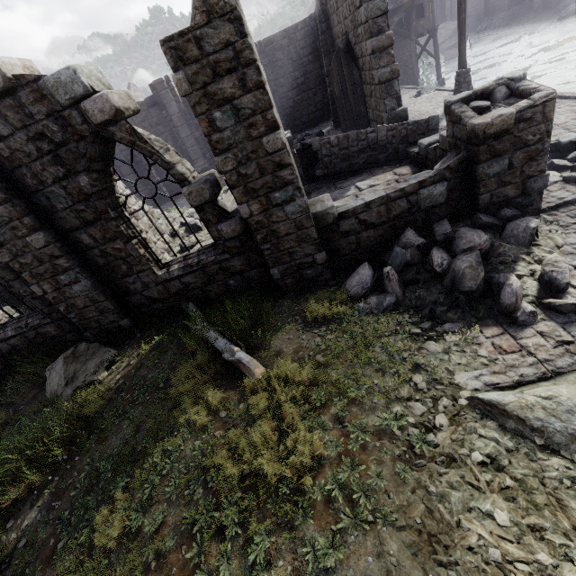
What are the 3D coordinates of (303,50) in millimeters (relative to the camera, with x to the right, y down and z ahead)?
(1076, -16199, 19672)

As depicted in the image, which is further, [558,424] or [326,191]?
[326,191]

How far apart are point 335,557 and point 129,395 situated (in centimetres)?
472

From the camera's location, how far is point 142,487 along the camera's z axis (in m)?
4.21

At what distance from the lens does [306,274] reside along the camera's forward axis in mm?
6961

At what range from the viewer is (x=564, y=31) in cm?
2720

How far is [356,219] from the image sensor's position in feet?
21.4

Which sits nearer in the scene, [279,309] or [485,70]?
[279,309]

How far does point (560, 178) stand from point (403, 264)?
4948mm

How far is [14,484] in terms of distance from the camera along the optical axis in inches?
194

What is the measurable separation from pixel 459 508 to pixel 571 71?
1128 inches

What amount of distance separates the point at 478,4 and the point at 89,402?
6515 cm

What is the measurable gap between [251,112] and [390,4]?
28679 millimetres

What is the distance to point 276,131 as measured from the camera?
513 cm

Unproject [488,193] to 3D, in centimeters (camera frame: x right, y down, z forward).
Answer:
(416, -197, 598)

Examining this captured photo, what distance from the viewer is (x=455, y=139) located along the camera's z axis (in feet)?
20.2

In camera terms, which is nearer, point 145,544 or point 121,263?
point 145,544

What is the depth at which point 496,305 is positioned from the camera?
4895mm

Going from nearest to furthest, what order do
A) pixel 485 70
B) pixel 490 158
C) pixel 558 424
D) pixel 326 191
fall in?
pixel 558 424 → pixel 490 158 → pixel 326 191 → pixel 485 70

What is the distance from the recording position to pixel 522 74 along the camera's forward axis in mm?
5520

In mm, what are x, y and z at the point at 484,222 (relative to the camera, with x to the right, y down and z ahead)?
(3972, -1318, 5816)

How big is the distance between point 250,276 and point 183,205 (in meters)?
11.4

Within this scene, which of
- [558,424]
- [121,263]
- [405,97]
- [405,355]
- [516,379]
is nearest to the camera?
[558,424]
